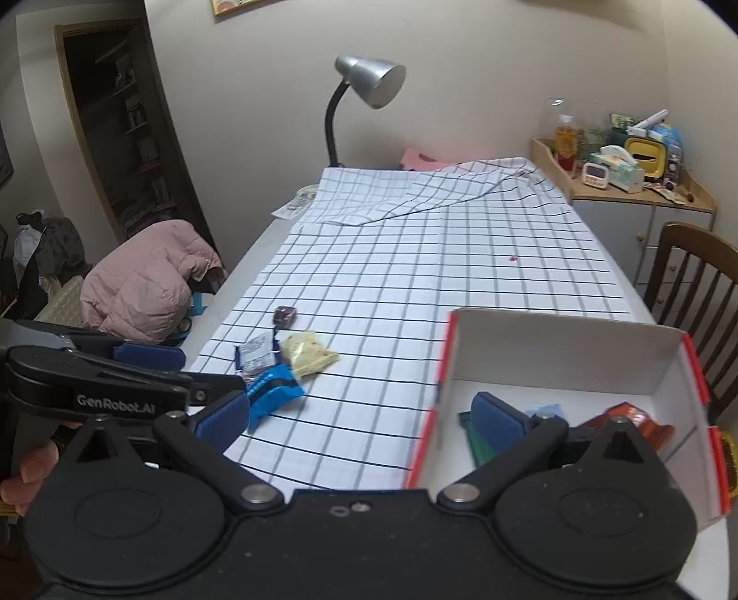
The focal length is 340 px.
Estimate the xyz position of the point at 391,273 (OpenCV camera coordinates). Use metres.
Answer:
(0.052, -0.072, 0.616)

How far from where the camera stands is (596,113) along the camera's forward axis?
815mm

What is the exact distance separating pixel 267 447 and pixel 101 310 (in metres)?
0.94

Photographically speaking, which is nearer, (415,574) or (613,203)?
(415,574)

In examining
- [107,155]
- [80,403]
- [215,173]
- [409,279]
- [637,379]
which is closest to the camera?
[80,403]

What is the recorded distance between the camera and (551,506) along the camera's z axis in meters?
0.05

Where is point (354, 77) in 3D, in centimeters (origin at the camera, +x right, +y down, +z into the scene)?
(-2.1, -58.9, 71.2)

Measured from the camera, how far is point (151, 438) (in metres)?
0.07

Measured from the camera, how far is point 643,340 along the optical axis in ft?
0.92

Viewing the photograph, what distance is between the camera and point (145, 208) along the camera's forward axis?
294.9 cm

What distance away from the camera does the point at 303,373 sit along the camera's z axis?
43.9 cm

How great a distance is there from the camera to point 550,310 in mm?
474

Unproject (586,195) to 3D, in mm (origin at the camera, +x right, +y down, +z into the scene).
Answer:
(589, -311, 723)

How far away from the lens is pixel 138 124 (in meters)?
2.24

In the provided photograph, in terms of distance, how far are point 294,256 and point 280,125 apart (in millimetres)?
626

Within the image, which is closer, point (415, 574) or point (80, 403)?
point (415, 574)

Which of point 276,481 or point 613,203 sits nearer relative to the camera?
point 276,481

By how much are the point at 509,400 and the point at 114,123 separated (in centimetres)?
384.4

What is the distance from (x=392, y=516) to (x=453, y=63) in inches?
45.83

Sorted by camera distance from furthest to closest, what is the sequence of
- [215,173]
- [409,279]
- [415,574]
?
[215,173] > [409,279] > [415,574]

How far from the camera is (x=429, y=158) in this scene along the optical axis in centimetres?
106.3

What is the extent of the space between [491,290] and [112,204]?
3.65 m

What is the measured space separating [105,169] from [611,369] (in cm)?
381.6
